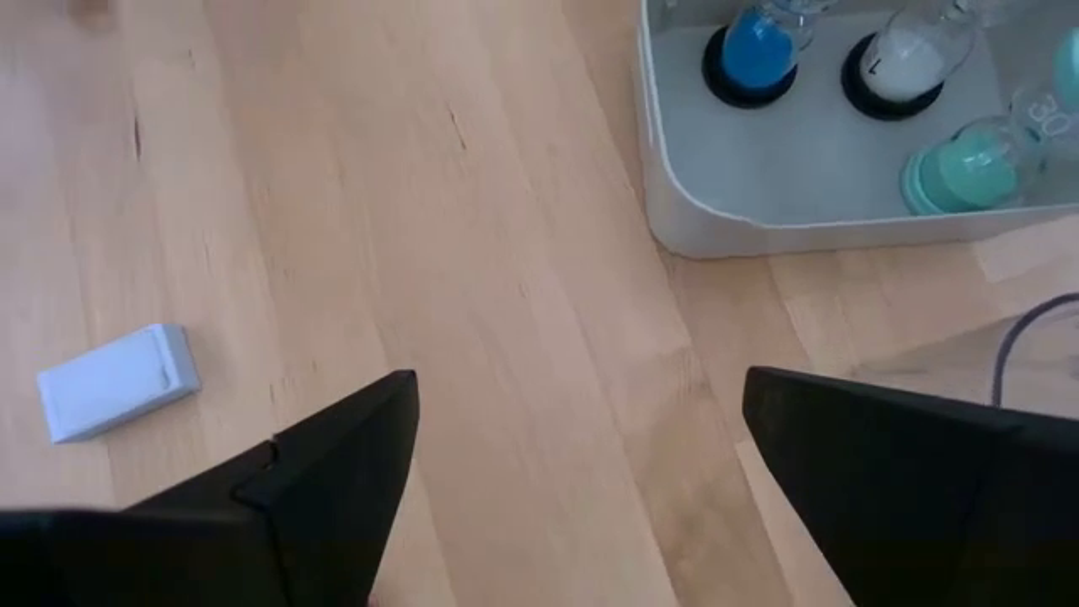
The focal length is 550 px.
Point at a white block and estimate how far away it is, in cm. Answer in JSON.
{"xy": [128, 376], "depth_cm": 25.2}
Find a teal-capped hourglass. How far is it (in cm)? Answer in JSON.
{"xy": [975, 174], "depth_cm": 23.3}
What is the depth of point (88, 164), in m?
0.291
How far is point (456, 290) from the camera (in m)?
0.268
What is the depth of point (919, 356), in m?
0.252
